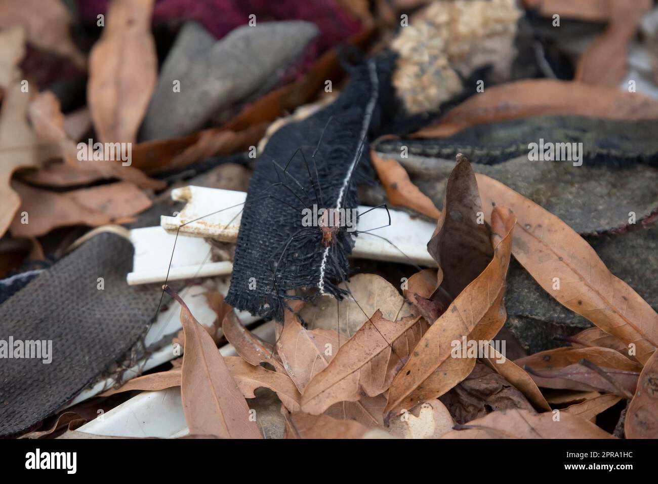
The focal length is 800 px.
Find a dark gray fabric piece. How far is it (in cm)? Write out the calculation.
Location: (297, 190)
Endpoints: (252, 312), (372, 59)
Span in the image = √((372 - 252)² + (312 - 59)²) = 280 px
Physical span ≈ 8.5 cm
Distance = focal length × physical span / span in the image = 800 × 8.5 / 280 = 24.3 cm
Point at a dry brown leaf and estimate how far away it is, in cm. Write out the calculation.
Location: (457, 325)
Endpoints: (388, 412), (515, 218)
Span in the image = √((515 - 388)² + (412 - 218)²) = 232 px
Physical span ≈ 6.2 cm
Distance = focal length × physical span / span in the image = 800 × 6.2 / 232 = 21.4 cm
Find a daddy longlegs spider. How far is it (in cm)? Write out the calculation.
Location: (316, 236)
Endpoints: (270, 357), (329, 118)
Span in the image = √((329 - 270)² + (357 - 118)²) = 246 px
Physical span ≈ 7.1 cm
Distance = focal length × physical span / span in the image = 800 × 7.1 / 246 = 23.1 cm
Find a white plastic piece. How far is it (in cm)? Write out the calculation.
Location: (364, 243)
Endpoints: (162, 216), (427, 240)
Span in the image = √((427 - 162)² + (240 - 216)²) = 266 px
Physical span ≈ 8.0 cm
Distance = focal length × physical span / span in the image = 800 × 8.0 / 266 = 24.1 cm
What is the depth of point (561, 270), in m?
0.225
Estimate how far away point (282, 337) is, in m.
0.227
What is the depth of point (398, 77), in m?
0.289
